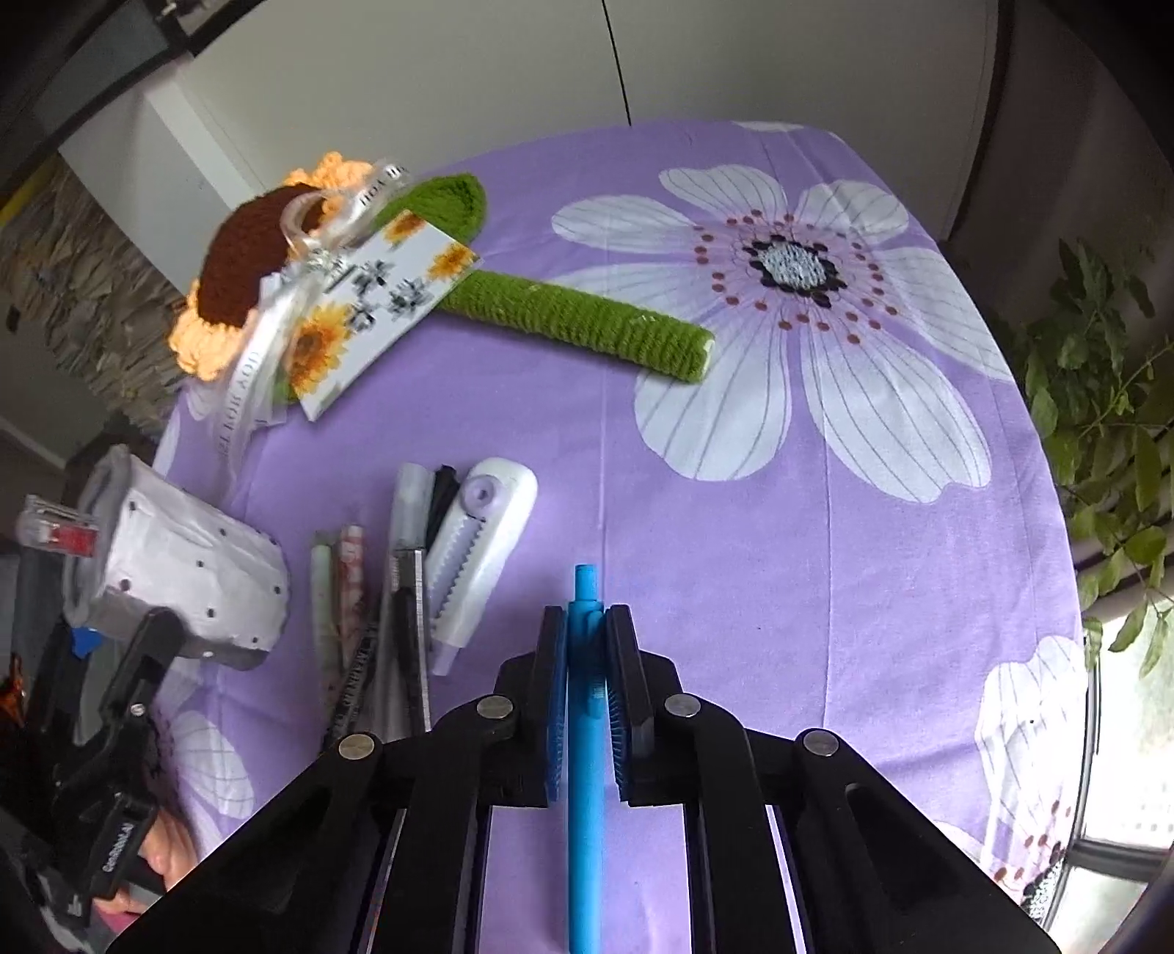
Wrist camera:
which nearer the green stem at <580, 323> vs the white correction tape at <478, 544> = white correction tape
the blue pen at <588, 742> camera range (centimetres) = 11
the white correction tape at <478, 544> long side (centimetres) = 7
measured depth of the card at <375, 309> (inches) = 7
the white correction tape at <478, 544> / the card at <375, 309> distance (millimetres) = 133
